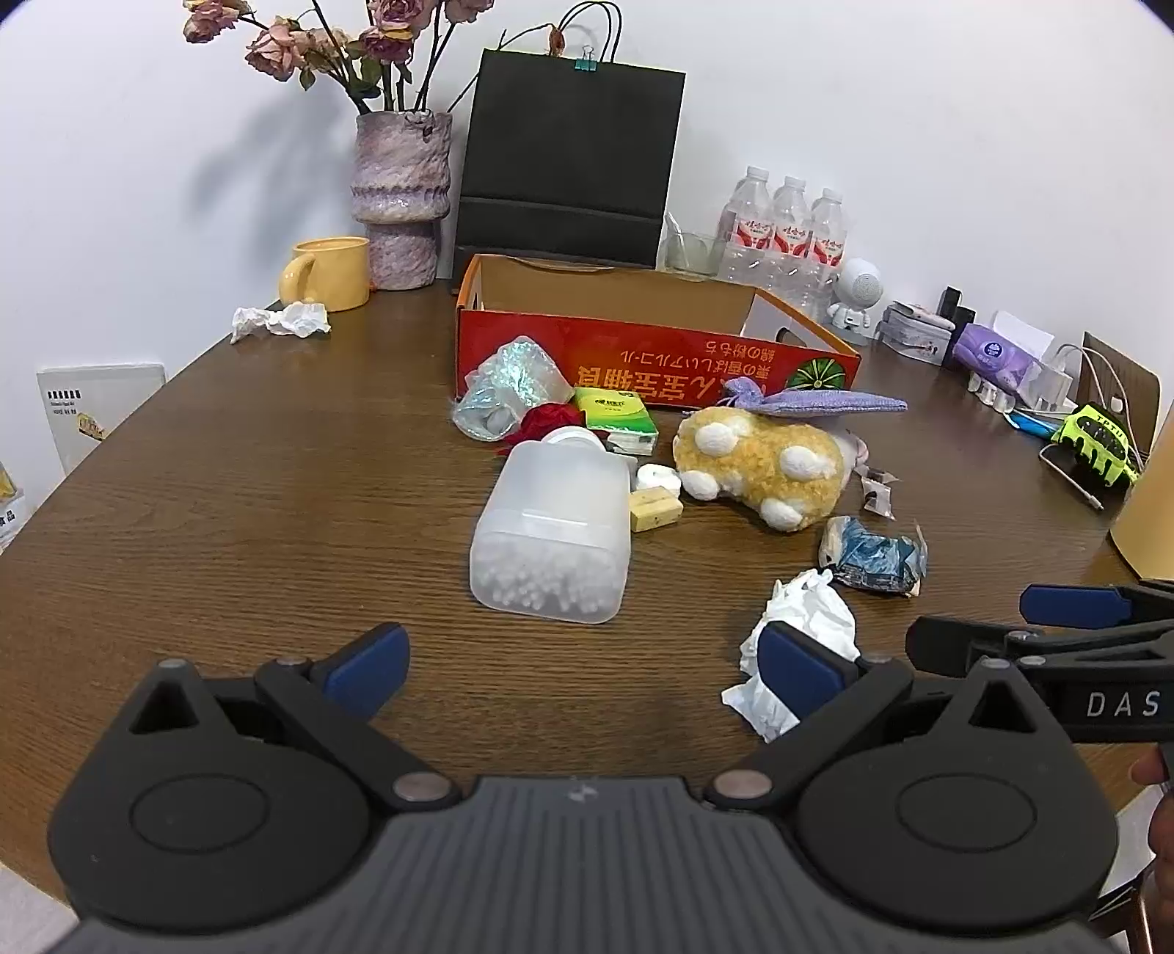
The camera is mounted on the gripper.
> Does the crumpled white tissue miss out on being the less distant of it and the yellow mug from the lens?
no
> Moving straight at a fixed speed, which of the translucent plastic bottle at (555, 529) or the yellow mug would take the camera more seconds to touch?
the yellow mug
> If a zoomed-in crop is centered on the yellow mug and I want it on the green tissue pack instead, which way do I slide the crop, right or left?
right
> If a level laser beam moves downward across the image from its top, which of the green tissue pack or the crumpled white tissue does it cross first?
the green tissue pack
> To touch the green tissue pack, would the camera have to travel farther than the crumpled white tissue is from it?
yes
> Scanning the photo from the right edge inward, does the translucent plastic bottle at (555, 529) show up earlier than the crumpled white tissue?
no
